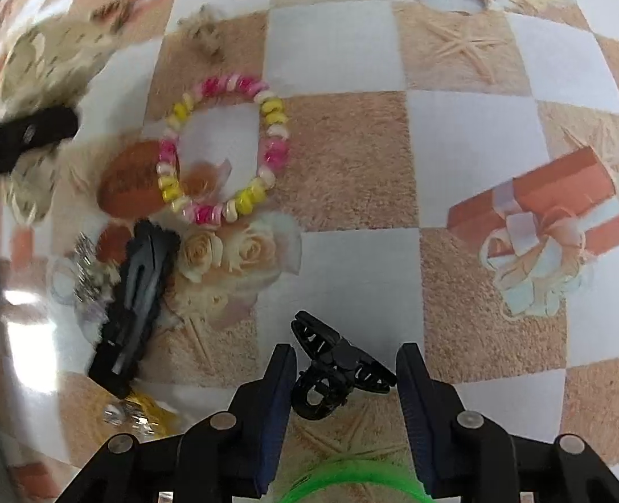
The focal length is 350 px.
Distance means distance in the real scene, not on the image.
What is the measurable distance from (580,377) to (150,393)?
0.200 meters

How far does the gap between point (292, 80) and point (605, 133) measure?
0.164m

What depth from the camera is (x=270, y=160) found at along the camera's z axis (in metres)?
0.142

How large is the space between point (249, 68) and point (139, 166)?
7.2 cm

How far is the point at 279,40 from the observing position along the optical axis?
6.19 inches

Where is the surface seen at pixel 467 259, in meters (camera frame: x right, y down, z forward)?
(0.063, 0.003, 0.131)

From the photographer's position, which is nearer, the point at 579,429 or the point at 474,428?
the point at 474,428

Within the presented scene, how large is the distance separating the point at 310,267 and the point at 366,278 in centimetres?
2.3

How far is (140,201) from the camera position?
15.6 cm

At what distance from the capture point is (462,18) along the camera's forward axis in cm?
14.5

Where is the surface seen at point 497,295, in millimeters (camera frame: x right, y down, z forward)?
(76, 18, 127)

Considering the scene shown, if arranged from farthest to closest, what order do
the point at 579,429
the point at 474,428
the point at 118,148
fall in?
1. the point at 118,148
2. the point at 579,429
3. the point at 474,428

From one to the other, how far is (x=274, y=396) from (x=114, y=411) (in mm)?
112

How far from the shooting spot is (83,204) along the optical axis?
6.42 inches

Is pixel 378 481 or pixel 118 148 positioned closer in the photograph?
pixel 378 481

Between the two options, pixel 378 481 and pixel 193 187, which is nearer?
pixel 378 481

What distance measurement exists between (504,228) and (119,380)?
7.17 inches

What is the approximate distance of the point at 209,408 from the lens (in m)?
0.139

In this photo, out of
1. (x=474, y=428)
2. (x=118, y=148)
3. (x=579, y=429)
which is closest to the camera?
(x=474, y=428)

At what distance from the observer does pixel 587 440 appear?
0.359 ft

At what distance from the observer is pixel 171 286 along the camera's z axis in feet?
0.486

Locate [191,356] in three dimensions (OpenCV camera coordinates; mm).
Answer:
(-52, 45, 143)

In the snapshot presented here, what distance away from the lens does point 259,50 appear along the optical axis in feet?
0.519
